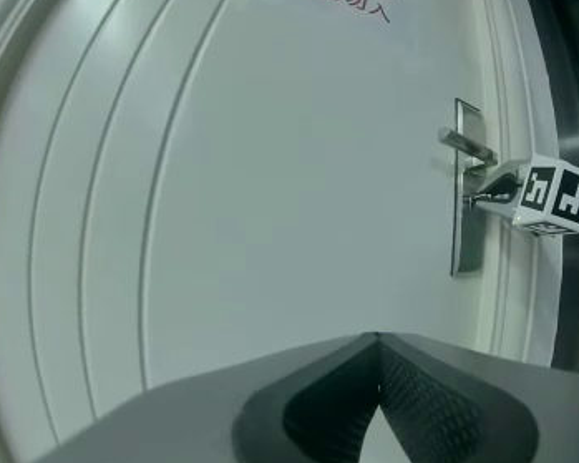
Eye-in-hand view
What's the distance from my viewpoint to the spot at (171, 244)? No need to be exact. Write numbers in words.

thirty centimetres

I'd like to know which is nearer the camera: the spot at (513, 163) or the spot at (486, 339).

the spot at (513, 163)

Depth to the spot at (221, 198), please. No need to be exact. Write numbers in words.

thirty centimetres

how far away is the spot at (372, 136) from the camera in this shot
No need to be exact. Write numbers in words.

thirty-three centimetres

If I'm looking through this camera, how far away is the spot at (571, 90)? No need to be exact. Write numbers in words.

thirty-one centimetres

